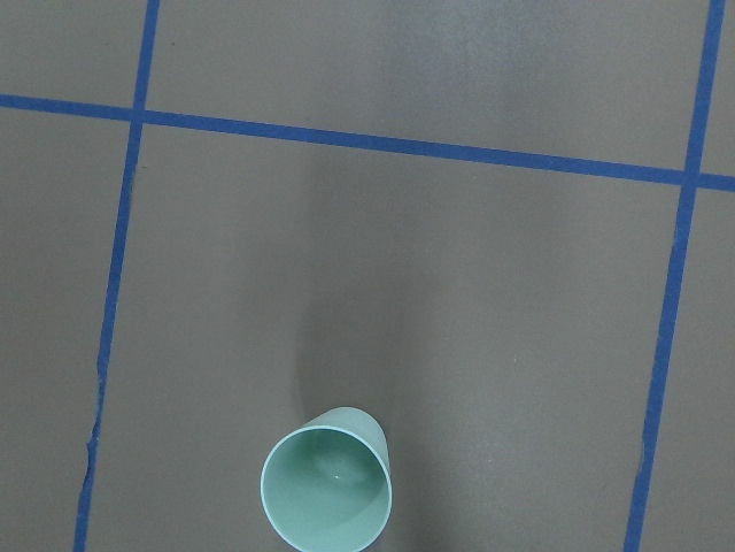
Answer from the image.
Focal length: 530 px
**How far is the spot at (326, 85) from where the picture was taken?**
39 centimetres

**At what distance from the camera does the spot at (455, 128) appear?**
38 centimetres

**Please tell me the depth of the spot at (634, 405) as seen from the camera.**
37 centimetres

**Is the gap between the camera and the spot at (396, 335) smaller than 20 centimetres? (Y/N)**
N

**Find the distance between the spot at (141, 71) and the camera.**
41 centimetres

